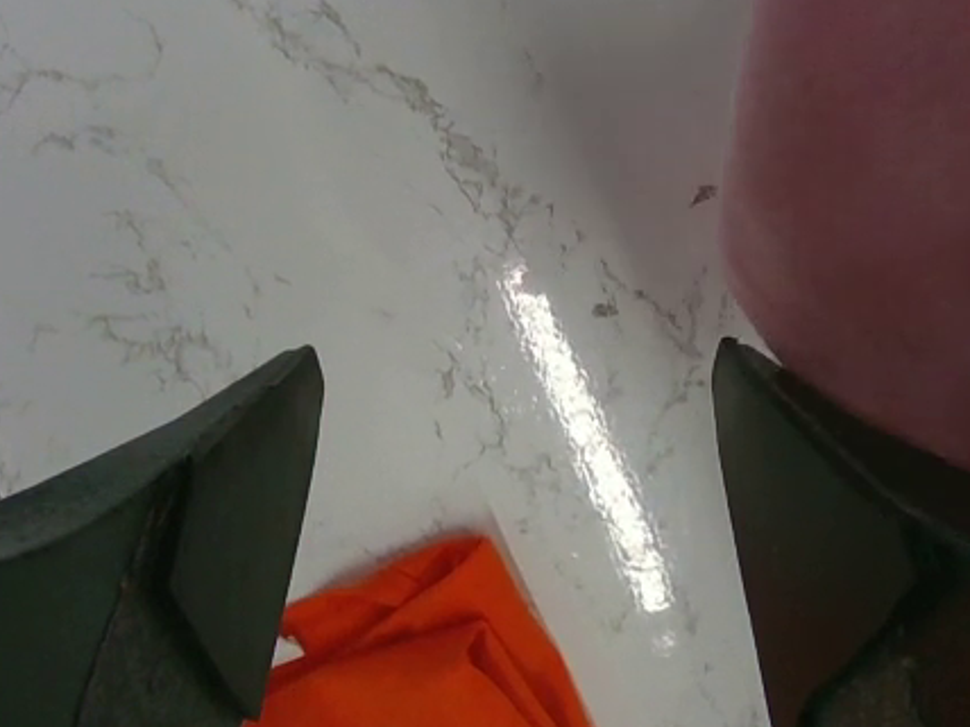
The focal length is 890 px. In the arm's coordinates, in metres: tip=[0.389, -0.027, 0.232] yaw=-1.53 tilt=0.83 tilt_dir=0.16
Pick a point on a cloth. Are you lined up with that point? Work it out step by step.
Cloth: pixel (427, 689)
Where the gripper would land if it went straight down: (591, 274)
Error right in the image ≈ -0.064 m
Error up in the image ≈ -0.163 m
Image right, in the arm's axes = (cos(yaw), sin(yaw)) = (cos(-1.53), sin(-1.53)) = (0.041, -0.999)
Image up, in the arm's axes = (-sin(yaw), cos(yaw)) = (0.999, 0.041)
Move = error right * image right + error up * image up = -0.064 * (0.041, -0.999) + (-0.163) * (0.999, 0.041) = (-0.165, 0.057) m
Target = tip + move = (0.389, -0.027) + (-0.165, 0.057) = (0.224, 0.030) m
Distance to move = sqrt((-0.165)^2 + 0.057^2) = 0.175 m
Lined up (within 0.02 m)? 0.175 >= 0.02, so no
